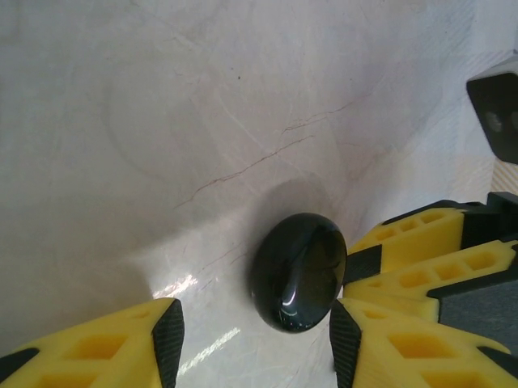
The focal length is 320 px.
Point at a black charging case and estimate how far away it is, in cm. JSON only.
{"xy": [298, 271], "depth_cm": 11.5}
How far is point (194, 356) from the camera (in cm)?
11.2
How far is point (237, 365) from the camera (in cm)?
13.1
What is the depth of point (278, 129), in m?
0.123
